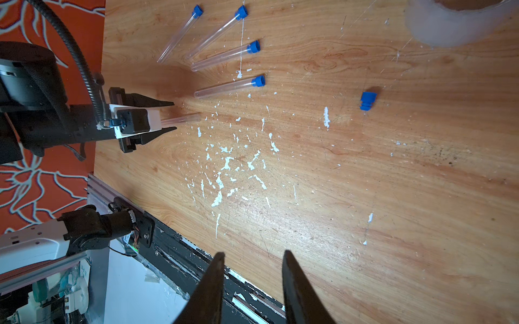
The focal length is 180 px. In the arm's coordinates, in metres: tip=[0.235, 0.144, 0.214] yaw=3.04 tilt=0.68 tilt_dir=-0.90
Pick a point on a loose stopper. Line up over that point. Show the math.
Loose stopper: pixel (366, 100)
Going straight down, the gripper lands at: (321, 195)
Gap right in the image ≈ 0.056 m
Gap up in the image ≈ 0.120 m
Image right, in the arm's axes = (cos(yaw), sin(yaw)) = (cos(3.04), sin(3.04)) = (-0.995, 0.101)
Image up, in the arm's axes = (-sin(yaw), cos(yaw)) = (-0.101, -0.995)
Move = gap right × image right + gap up × image up = 0.056 × (-0.995, 0.101) + 0.120 × (-0.101, -0.995) = (-0.068, -0.114) m
Target = tip + move = (0.235, 0.144) + (-0.068, -0.114) = (0.167, 0.030) m
Distance to move = √((-0.068)² + (-0.114)²) = 0.133 m
Lined up to begin with (within 0.02 m)? 0.133 ≥ 0.02, so no
